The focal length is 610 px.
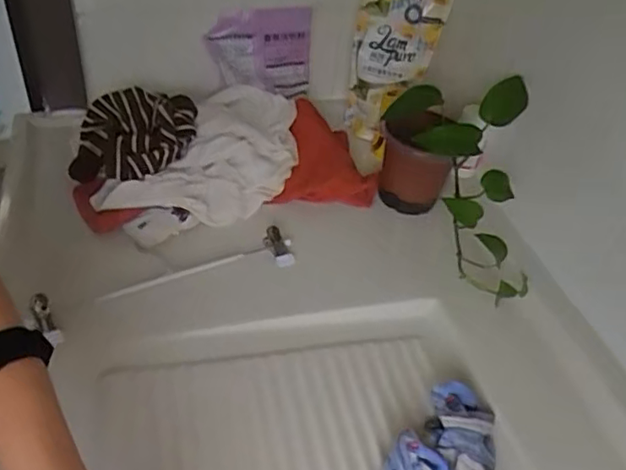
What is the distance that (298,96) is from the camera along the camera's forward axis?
102.7 cm

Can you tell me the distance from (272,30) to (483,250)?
527mm

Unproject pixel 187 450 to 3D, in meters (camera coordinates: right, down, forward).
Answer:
(-0.111, 0.191, 0.539)

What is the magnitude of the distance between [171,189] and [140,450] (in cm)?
33.2

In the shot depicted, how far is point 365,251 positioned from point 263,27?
0.42 metres

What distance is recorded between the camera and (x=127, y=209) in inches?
30.28

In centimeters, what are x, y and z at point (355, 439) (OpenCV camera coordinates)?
(4.0, 19.3, 57.2)

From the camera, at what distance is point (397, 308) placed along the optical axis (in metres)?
0.72

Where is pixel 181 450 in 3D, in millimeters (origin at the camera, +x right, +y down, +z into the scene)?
(-117, 190, 539)

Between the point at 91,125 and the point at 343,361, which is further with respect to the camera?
the point at 91,125

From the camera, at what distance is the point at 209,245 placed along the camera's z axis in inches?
30.18

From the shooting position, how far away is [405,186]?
2.999 feet

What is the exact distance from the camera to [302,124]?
94.6 cm

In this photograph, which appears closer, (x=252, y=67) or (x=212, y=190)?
(x=212, y=190)

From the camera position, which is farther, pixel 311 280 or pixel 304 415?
pixel 311 280

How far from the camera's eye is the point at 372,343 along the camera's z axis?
0.68m

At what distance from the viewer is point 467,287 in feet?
2.42

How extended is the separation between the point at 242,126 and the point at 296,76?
28.2 centimetres

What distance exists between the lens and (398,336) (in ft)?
2.34

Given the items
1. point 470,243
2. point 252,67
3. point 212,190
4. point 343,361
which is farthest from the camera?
point 252,67

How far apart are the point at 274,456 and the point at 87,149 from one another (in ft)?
1.57

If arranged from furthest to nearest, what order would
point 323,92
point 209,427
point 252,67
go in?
point 323,92 > point 252,67 > point 209,427

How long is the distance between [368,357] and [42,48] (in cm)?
60.5
